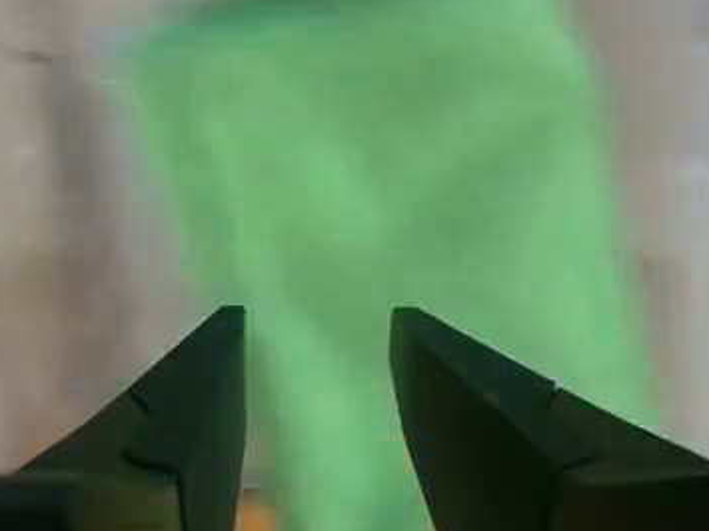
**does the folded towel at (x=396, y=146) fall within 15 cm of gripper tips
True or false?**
True

